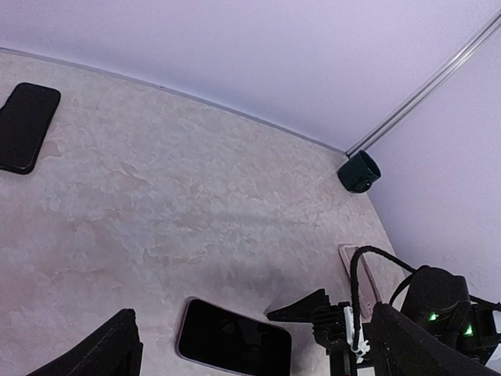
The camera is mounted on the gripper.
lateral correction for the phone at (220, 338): Left by 3.5 centimetres.
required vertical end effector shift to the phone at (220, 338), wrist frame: Down by 18.3 centimetres.
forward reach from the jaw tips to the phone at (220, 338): 11.1 centimetres.
